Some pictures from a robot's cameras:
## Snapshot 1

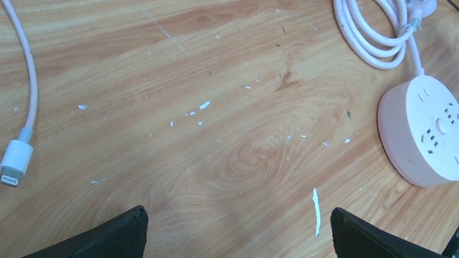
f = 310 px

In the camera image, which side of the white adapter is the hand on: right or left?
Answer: left
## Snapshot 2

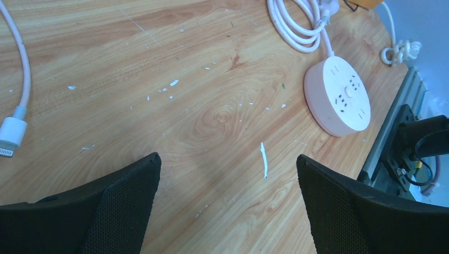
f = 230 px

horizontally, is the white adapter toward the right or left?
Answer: right
